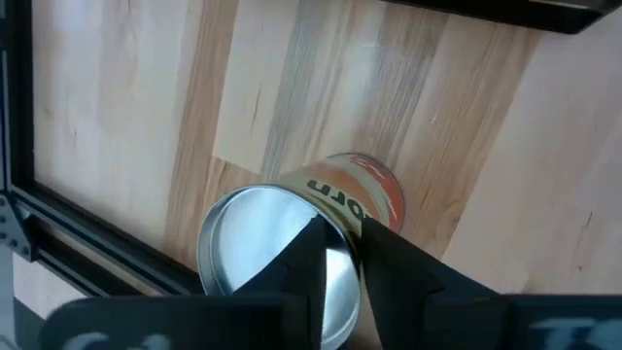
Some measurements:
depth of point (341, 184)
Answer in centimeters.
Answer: ~12.6 cm
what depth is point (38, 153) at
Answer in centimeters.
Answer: ~33.1 cm
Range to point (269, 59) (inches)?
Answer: ~8.4 in
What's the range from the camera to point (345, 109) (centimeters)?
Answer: ~20.1 cm
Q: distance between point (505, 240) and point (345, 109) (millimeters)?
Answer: ~122 mm
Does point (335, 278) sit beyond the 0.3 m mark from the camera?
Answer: no
